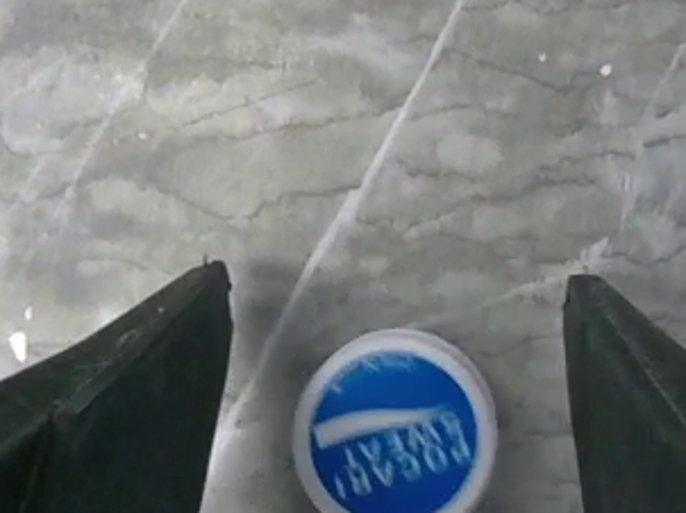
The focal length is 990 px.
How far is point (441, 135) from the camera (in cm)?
15.9
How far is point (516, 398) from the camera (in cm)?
15.9
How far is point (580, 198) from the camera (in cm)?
15.8
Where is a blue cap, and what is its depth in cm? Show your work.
Pixel: (396, 430)
Edge pixels: (294, 436), (496, 436)
Apparent size = 496 - 294 = 202 px
Physical size ~ 3.0 cm
Distance = focal length * physical size / apparent size = 990 * 3.0 / 202 = 14.7 cm
